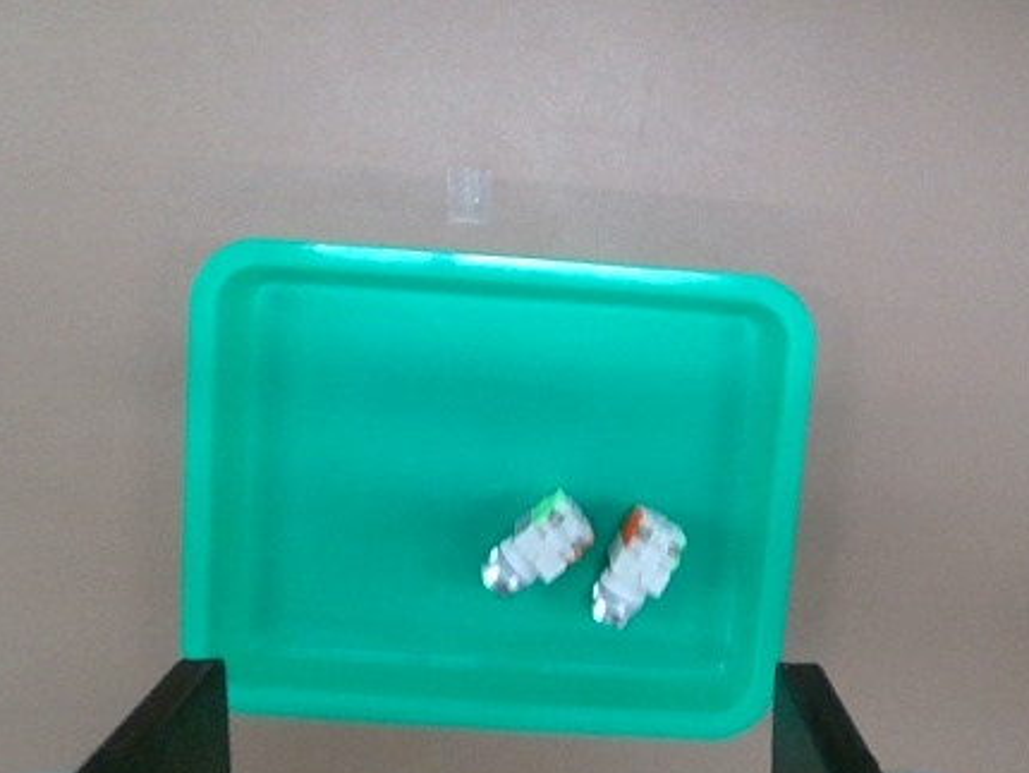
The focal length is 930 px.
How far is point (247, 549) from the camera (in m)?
0.535
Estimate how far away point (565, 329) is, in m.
0.528
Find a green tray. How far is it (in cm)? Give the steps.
Location: (388, 400)
Edges: (186, 473), (798, 509)
Size in pixels = √((798 - 186)² + (509 - 473)²) = 613 px
True size ≈ 33.8 cm
Distance = focal length × true size / size in pixels = 930 × 33.8 / 613 = 51.3 cm
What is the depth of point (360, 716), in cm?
52.0
